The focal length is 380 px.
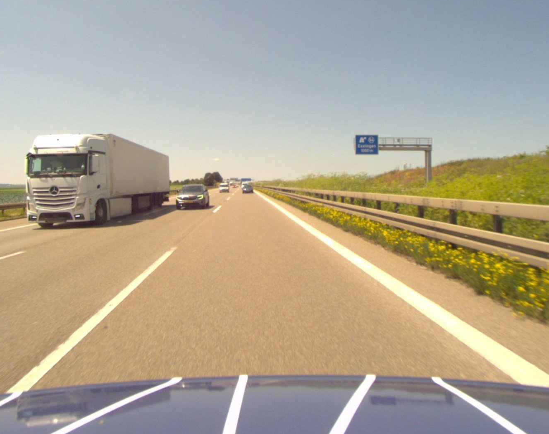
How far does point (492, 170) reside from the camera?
167 ft

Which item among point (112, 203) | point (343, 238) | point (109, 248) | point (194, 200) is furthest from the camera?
point (194, 200)

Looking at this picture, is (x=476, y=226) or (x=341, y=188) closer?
(x=476, y=226)

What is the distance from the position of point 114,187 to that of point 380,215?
39.6 ft

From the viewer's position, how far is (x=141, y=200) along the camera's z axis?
21.5 meters

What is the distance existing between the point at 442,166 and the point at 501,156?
1116cm

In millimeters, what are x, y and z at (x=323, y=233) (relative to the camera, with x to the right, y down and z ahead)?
(1498, 489, 12278)

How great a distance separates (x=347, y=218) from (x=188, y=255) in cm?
583

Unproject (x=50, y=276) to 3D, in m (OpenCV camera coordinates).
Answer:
(-4.33, 1.13, 7.00)

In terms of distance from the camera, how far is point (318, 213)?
15.7 m

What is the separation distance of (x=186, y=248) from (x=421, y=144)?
52756 mm

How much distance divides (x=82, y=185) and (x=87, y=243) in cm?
414

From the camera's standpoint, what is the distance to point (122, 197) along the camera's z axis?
701 inches

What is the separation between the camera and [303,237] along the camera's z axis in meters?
11.5

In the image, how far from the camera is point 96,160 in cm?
1439

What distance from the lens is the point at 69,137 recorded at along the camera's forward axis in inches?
568

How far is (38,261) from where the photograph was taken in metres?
8.31

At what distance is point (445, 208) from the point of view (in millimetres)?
7081

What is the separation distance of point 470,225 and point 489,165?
2125 inches

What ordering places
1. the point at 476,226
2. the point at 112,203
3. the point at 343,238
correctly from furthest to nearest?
the point at 112,203 > the point at 343,238 > the point at 476,226

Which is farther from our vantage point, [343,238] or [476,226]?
[343,238]

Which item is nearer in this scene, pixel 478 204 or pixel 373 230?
pixel 478 204

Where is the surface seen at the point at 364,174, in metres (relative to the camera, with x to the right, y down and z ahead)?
(4.18, -2.05, 18.33)
